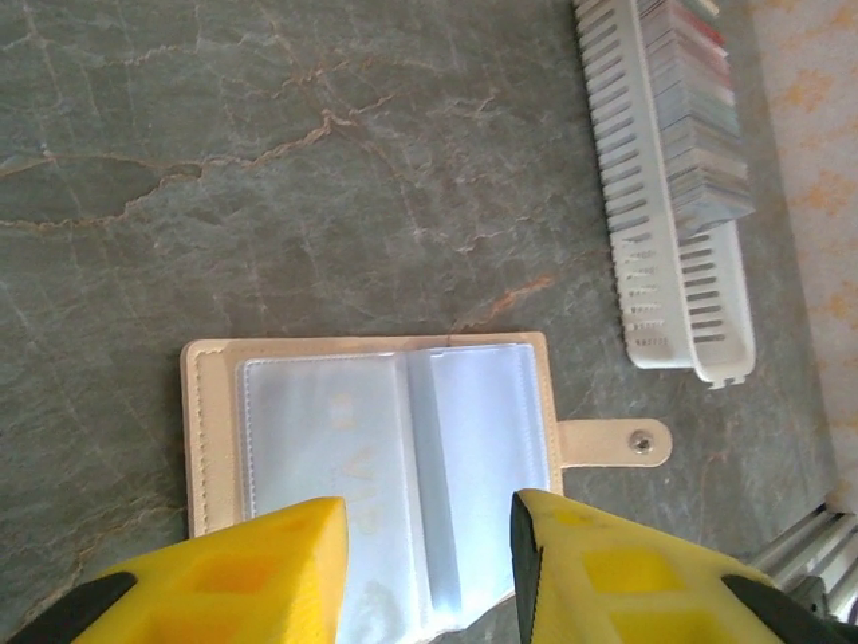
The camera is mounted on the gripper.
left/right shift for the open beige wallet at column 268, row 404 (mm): 45 to the left
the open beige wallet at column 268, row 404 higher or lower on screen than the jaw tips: higher
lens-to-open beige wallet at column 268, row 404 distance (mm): 146
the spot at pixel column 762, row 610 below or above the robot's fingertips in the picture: below
